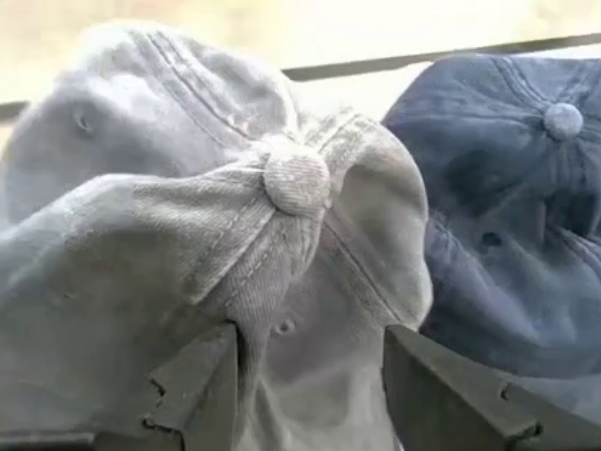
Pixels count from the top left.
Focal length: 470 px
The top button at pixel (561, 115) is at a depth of 198 mm.
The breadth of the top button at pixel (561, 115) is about 16 mm.
